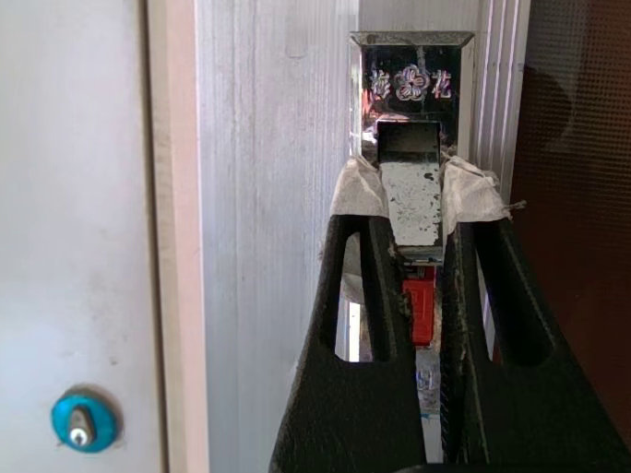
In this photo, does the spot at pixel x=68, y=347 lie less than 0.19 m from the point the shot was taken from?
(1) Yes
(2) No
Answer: 2
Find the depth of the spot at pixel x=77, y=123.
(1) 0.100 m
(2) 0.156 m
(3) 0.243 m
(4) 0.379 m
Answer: 4
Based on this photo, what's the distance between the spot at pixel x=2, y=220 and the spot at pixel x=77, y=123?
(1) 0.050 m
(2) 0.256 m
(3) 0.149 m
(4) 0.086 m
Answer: 4
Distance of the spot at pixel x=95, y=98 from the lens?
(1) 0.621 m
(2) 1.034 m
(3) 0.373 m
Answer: 3
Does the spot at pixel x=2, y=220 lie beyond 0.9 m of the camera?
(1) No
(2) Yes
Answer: 1
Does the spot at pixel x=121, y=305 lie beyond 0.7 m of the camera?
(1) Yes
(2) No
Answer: 2
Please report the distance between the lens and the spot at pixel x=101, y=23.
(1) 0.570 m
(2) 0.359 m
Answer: 2
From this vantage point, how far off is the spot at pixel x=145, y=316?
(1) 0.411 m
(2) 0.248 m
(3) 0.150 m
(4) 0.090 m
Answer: 1
